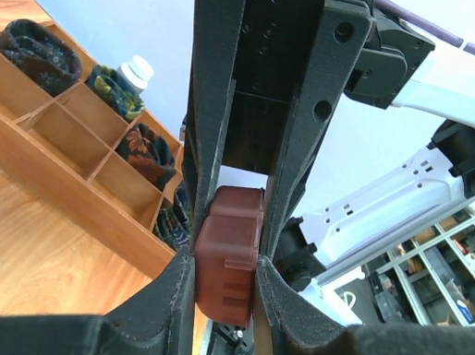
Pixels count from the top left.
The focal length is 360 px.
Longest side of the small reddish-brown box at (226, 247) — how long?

roughly 5.9 cm

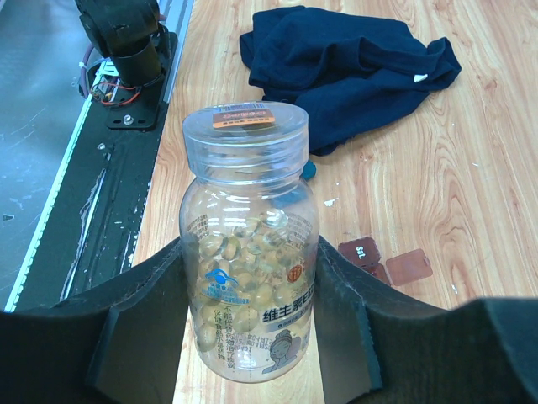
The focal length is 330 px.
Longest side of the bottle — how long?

roughly 9.9 cm

